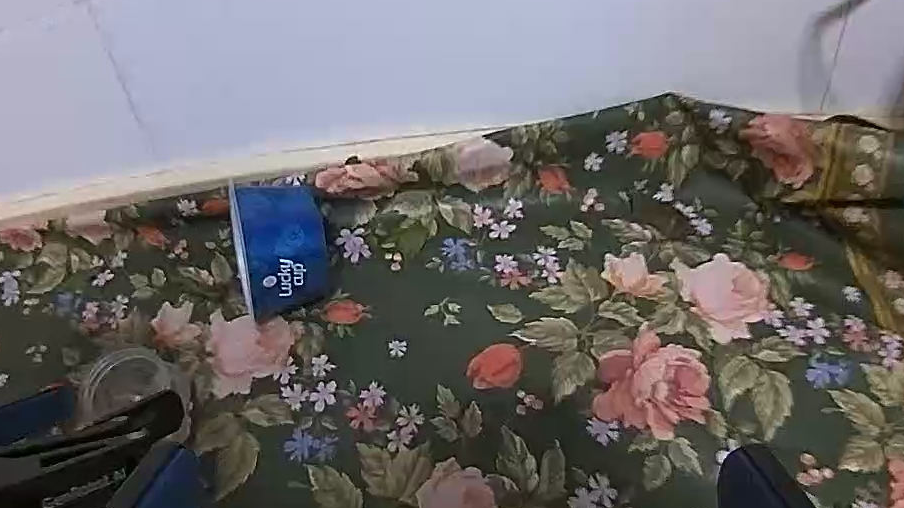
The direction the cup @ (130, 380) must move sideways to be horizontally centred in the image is right.
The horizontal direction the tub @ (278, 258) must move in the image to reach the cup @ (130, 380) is left.
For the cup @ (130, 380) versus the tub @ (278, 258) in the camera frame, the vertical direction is down.
